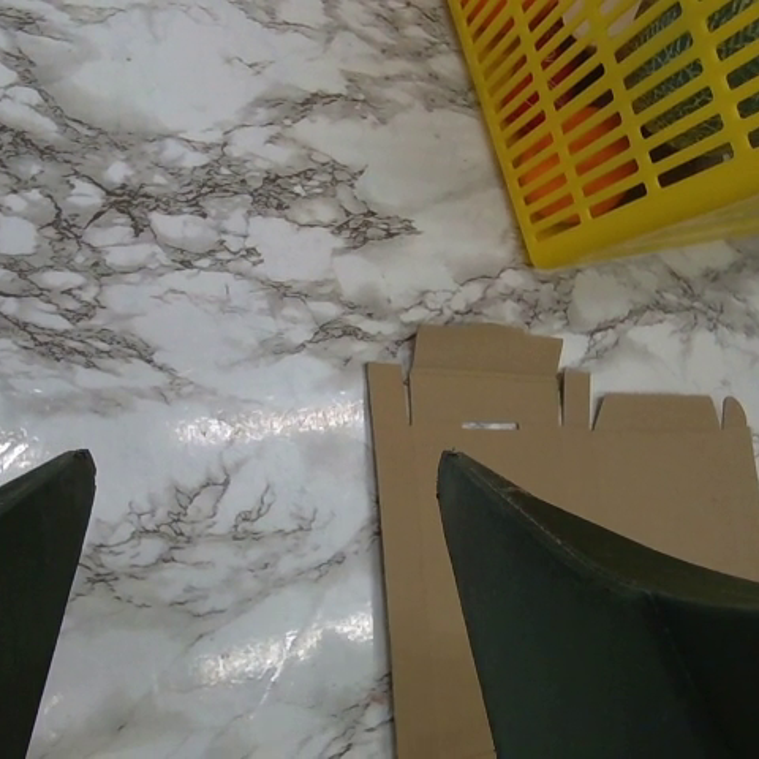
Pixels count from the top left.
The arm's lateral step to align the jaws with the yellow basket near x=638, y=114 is 20.4 centimetres right.
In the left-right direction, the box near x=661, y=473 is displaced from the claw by 29.4 centimetres right.
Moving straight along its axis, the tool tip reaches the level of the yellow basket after 25.9 centimetres.
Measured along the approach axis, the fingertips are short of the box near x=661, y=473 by 17.1 centimetres.
